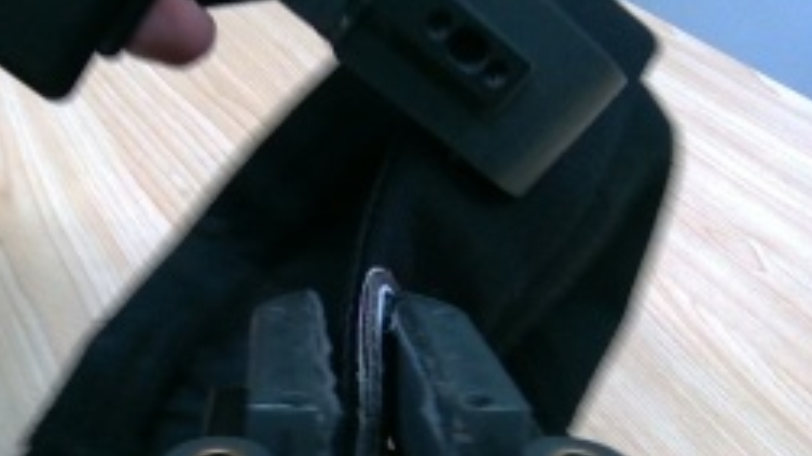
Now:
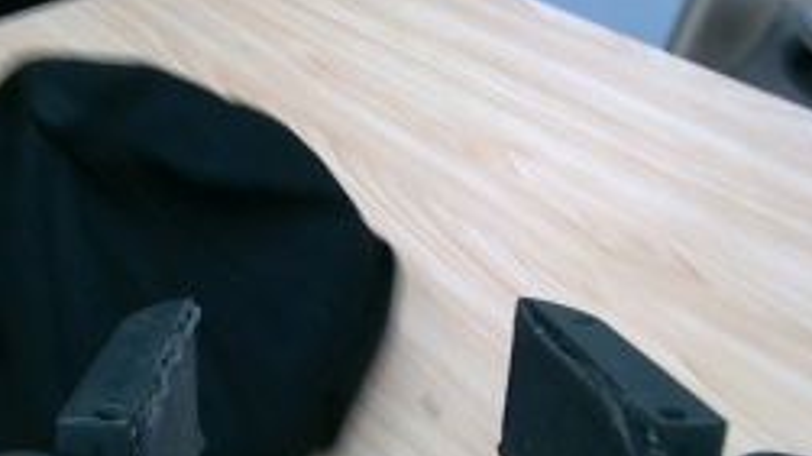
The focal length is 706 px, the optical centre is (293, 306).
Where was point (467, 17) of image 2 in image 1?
[701, 87]
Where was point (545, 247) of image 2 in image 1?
[801, 359]
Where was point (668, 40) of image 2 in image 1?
out of view
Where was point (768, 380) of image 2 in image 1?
out of view
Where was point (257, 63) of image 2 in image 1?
hidden
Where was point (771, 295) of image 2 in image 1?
out of view
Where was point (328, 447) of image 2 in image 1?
out of view
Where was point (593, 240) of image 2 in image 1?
out of view
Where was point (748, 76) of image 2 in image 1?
out of view
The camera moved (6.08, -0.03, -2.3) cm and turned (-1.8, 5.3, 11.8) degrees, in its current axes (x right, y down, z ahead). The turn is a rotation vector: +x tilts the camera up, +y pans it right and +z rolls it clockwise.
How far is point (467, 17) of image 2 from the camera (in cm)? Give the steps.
Match in image 1: (701, 87)
Lens distortion: small
Corrected for the turn = (701, 87) rotated by (1.8, -5.3, -11.8) degrees = (570, 3)
Disparity in x = 570 - 467 = 103 px
Pixels from centre = 570 - 293 = 277 px
Depth = (focal length * move right - pixels from centre * move ahead) / disparity = (706 * 6.08 - 277 * (-2.3)) / 103 = (4292.48 - (-637.1)) / 103 = 4929.58 / 103 = 47.9 cm
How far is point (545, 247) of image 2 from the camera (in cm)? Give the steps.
Match in image 1: (801, 359)
Lens distortion: small
Corrected for the turn = (801, 359) rotated by (1.8, -5.3, -11.8) degrees = (706, 242)
Disparity in x = 706 - 545 = 161 px
Pixels from centre = 706 - 293 = 413 px
Depth = (focal length * move right - pixels from centre * move ahead) / disparity = (706 * 6.08 - 413 * (-2.3)) / 161 = (4292.48 - (-949.9)) / 161 = 5242.38 / 161 = 32.6 cm
